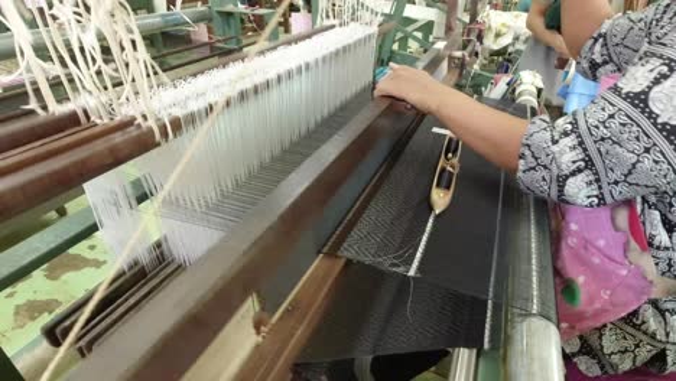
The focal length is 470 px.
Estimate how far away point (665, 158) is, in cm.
67.2
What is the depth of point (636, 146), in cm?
68.7
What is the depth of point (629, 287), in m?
0.88
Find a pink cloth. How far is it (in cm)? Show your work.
Location: (595, 272)
Opposite edges: (591, 209), (600, 325)
Size in the image = √((600 - 591)² + (325 - 209)²) = 116 px
True size ≈ 22.0 cm
Distance from the camera = focal length · true size / size in the image = 470 · 22.0 / 116 = 89.1 cm
